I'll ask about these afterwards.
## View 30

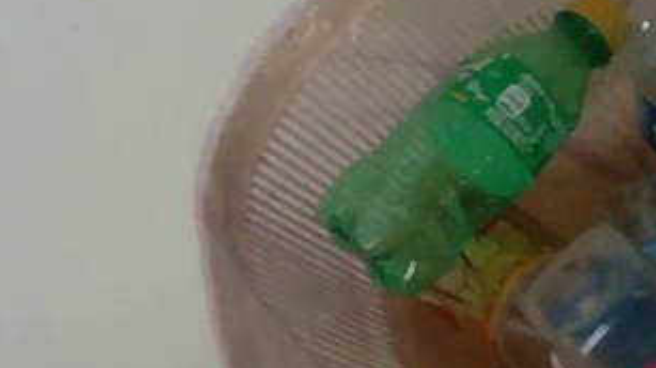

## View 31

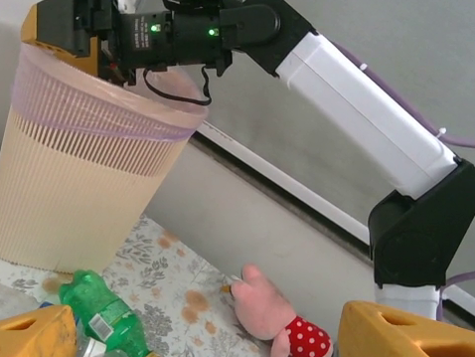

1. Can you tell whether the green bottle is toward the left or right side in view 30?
Right.
